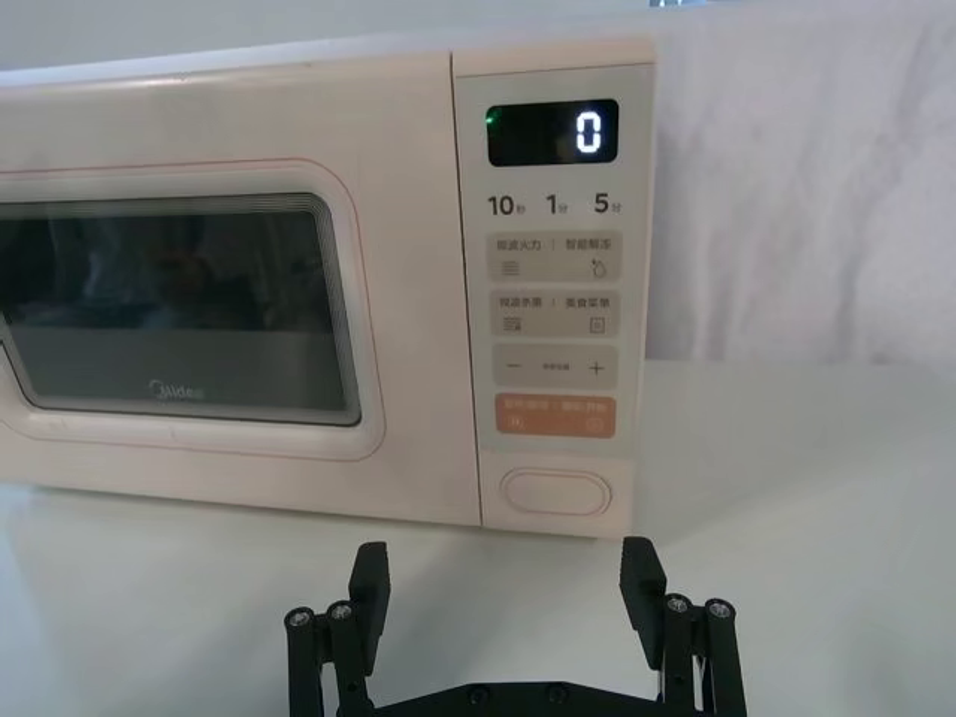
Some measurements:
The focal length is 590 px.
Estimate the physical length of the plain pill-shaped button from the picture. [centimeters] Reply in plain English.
Around 5.7 centimeters long.
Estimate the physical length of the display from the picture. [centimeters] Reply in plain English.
Around 5.2 centimeters long.
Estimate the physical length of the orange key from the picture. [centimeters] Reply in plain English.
Around 5.7 centimeters long.
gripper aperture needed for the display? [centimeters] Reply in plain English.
2.4 centimeters wide.
